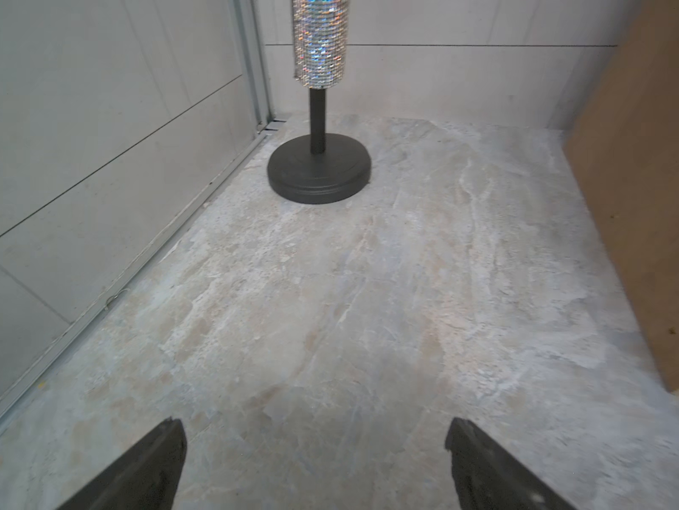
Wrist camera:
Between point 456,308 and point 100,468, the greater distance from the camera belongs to point 456,308.
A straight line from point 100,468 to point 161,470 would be 10.2cm long.
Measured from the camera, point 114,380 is 16.2cm away.
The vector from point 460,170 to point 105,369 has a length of 33.2cm.
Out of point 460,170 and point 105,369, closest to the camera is point 105,369.
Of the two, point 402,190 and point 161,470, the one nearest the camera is point 161,470.
